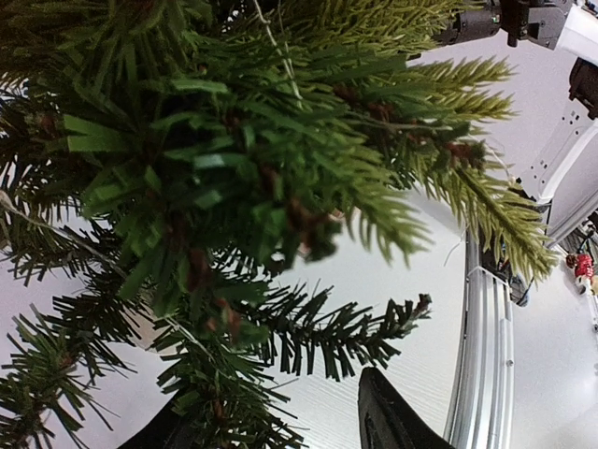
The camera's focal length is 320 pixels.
The distance from the camera to the surface at column 508, row 435 is 0.295 m.
Seen from the camera, of the surface at column 308, row 423 and the surface at column 288, row 26 the further one is the surface at column 308, row 423.
From the viewpoint, the surface at column 525, row 92 is farther than the surface at column 322, row 37 by approximately 0.451 m.
Between the surface at column 557, row 242 and the surface at column 282, row 409, the one that comes first in depth is the surface at column 282, row 409.
The vector from the surface at column 525, row 92 to the surface at column 508, row 435 has a length of 0.655 m.
The segment joining the surface at column 288, row 26 and the surface at column 557, row 242 has a length of 0.943 m.
The surface at column 322, row 37 and the surface at column 282, row 409 are 0.302 m apart.
